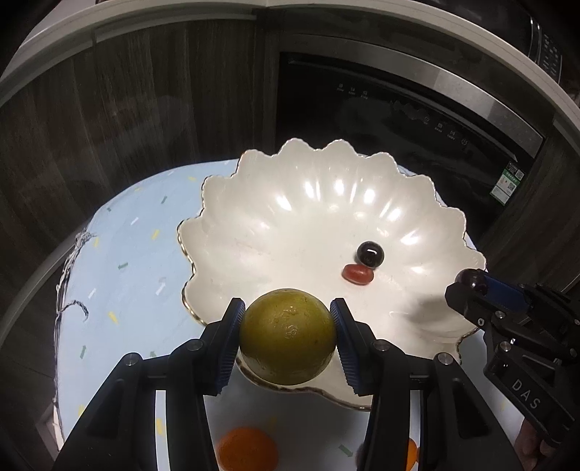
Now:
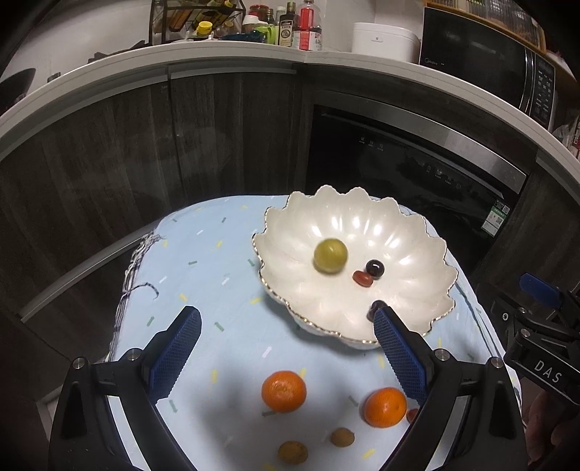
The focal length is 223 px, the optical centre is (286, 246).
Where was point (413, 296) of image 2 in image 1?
[424, 290]
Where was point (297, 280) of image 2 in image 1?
[255, 281]
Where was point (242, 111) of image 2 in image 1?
[189, 66]
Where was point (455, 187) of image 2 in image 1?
[459, 142]
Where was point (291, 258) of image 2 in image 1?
[247, 246]
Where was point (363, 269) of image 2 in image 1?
[353, 257]
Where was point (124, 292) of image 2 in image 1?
[57, 314]
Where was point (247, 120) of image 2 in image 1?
[196, 76]
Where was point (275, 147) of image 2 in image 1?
[234, 104]
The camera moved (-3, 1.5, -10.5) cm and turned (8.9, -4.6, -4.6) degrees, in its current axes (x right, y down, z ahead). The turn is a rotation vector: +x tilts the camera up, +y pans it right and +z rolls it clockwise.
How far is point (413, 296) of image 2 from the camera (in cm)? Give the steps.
Match in image 1: (424, 290)
Lens distortion: too large to triangulate
Depth by eye ≈ 28.0 cm
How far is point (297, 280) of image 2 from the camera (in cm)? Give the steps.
Match in image 1: (255, 281)
Lens distortion: small
Corrected for the turn = (255, 281) rotated by (-8.9, 4.6, 4.6) degrees = (268, 315)
Parallax in y = 315 - 280 = 35 px
Pixels from centre = 315 - 246 = 69 px
Depth = (focal length * move down - pixels from centre * move ahead) / parallax = (223 * 1.5 - 69 * (-10.5)) / 35 = (334.5 - (-724.5)) / 35 = 1059 / 35 = 30.3 cm
